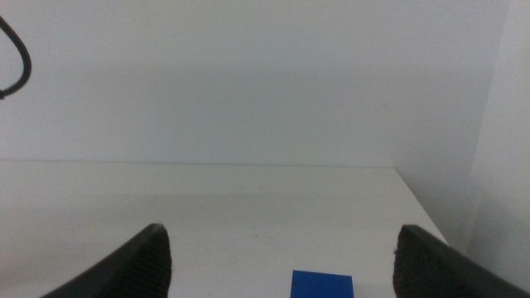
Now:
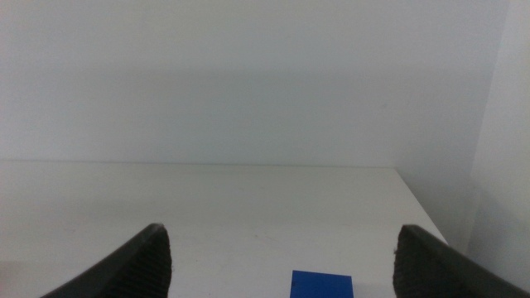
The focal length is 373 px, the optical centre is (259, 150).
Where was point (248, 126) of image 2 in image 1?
[248, 125]
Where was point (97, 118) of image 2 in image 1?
[97, 118]
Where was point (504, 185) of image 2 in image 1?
[504, 185]
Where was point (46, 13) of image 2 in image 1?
[46, 13]
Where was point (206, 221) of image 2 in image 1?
[206, 221]
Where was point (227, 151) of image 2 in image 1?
[227, 150]
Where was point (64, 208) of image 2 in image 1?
[64, 207]
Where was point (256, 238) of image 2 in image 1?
[256, 238]
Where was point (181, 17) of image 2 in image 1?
[182, 17]
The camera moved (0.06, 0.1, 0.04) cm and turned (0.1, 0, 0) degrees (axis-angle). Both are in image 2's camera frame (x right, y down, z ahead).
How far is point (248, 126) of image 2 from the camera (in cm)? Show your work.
In image 1: (248, 125)
Lens distortion: small
Corrected for the turn = (248, 125) rotated by (-0.1, 0, 0) degrees = (248, 126)
Shift in x = 248 - 248 = 0 px, too small to triangulate
Depth by eye ≈ 64.5 cm
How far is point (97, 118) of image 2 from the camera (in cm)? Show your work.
In image 1: (97, 118)
Lens distortion: small
Corrected for the turn = (97, 118) rotated by (-0.1, 0, 0) degrees = (97, 119)
Shift in y = 119 - 118 = 1 px, too small to triangulate
Depth by eye ≈ 65.3 cm
